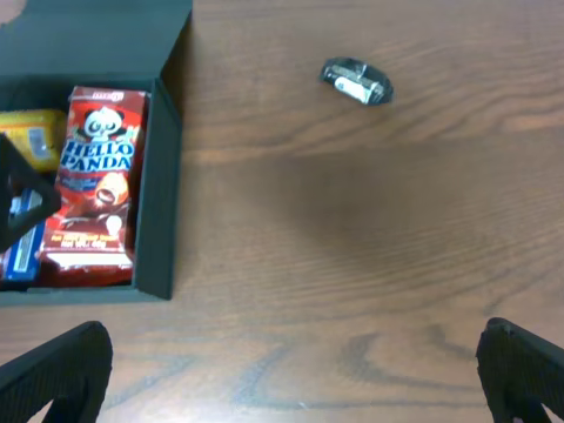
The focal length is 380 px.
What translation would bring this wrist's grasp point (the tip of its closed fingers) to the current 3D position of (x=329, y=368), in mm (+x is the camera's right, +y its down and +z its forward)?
(39, 99, 229)

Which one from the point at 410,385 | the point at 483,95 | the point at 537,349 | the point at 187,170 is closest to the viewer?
the point at 537,349

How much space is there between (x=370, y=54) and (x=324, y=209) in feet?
0.65

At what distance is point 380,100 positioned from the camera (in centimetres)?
39.9

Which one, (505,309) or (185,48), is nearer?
(505,309)

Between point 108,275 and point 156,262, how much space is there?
1.49 inches

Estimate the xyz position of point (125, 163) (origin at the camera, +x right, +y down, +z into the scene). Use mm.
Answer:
(-120, -37, 295)

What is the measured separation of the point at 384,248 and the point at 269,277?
0.11 m

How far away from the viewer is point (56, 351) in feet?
0.25

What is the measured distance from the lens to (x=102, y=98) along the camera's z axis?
316mm

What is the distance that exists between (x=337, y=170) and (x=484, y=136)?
162 millimetres

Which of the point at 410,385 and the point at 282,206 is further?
the point at 282,206

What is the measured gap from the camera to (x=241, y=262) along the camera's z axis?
355 millimetres

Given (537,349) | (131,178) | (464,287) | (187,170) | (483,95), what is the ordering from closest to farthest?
1. (537,349)
2. (131,178)
3. (464,287)
4. (187,170)
5. (483,95)

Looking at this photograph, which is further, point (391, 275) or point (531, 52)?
point (531, 52)

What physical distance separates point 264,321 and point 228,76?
26.5cm

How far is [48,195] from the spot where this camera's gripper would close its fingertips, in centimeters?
23.1

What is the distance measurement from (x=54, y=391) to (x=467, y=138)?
0.41 metres

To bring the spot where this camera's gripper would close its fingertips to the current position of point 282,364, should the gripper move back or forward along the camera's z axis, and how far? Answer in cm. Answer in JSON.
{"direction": "forward", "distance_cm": 23.0}

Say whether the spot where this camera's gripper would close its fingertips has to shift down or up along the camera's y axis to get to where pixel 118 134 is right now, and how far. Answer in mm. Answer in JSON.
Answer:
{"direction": "up", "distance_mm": 95}

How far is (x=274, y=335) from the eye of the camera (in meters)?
0.33

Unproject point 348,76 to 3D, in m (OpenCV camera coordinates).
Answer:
(0.070, -0.141, 0.398)

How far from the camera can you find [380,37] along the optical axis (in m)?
0.44

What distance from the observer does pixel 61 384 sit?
0.08 metres

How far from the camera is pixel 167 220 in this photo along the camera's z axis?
34.3 centimetres

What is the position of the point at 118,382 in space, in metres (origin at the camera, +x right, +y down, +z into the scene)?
(-0.138, 0.144, 0.323)

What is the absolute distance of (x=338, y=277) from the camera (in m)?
0.35
